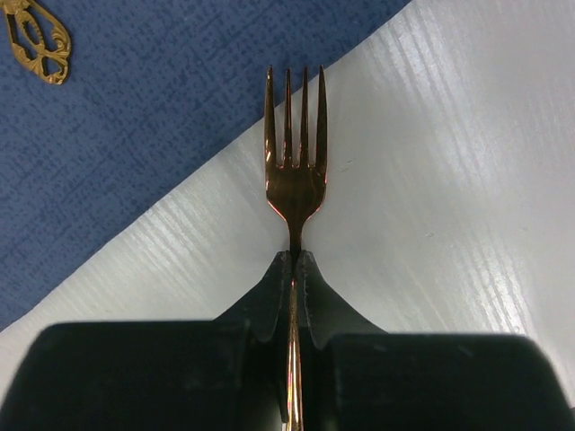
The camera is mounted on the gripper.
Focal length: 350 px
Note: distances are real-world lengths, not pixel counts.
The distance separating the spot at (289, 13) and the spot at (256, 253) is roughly 8.9 cm.
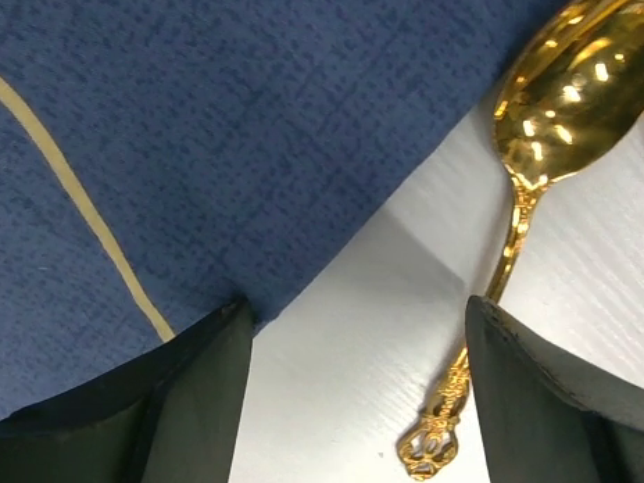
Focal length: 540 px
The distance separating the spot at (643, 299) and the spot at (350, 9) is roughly 11.8 cm.
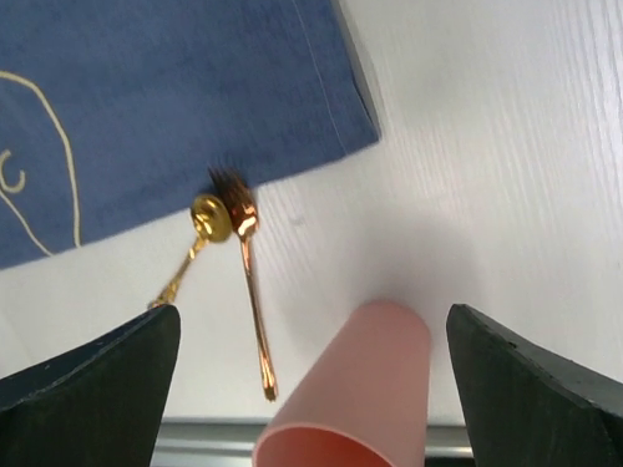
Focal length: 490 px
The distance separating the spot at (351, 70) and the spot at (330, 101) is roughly 2.1 cm.
